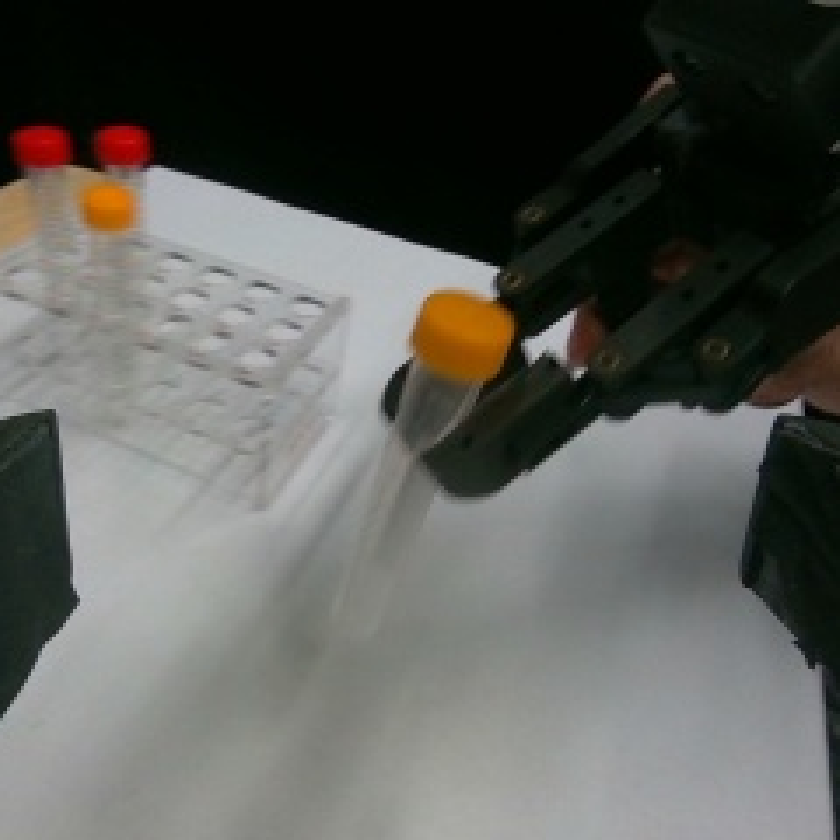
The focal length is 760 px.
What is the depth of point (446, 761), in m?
0.266
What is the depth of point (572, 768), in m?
0.269
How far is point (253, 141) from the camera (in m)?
1.110
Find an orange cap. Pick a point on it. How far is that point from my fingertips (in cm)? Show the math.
Where the fingertips would meet: pixel (401, 471), depth ≈ 11.4 cm
Orange cap: pixel (467, 323), depth ≈ 16.6 cm
Forward = object depth − fingertip depth = 16.6 − 11.4 = 5.2 cm
Right of the fingertips ≈ 1.9 cm
Down from the fingertips ≈ -2.9 cm
Distance = √(forward² + right² + down²) = √(5.2² + 1.9² + (-2.9)²) = 6.2 cm
